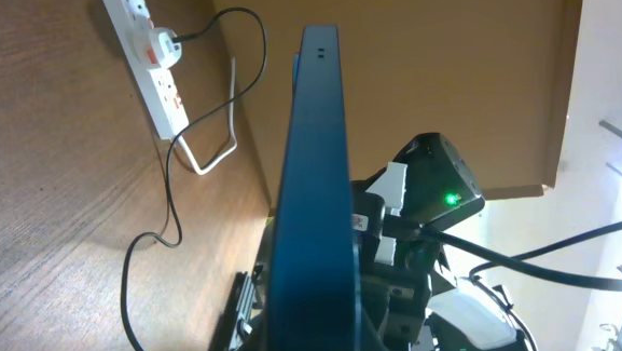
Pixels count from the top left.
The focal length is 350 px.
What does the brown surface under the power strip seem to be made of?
Wood or wood-look material

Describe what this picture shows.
A long dark blue piece extends up the middle of the view, with a white power strip and cables on a brown wood-look surface to the left and black robot-like equipment with a green light to the right.

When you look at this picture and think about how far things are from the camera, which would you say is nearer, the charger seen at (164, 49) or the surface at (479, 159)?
charger seen at (164, 49)

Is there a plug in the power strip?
Yes, a white plug is in the power strip.

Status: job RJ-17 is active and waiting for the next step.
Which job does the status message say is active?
RJ-17

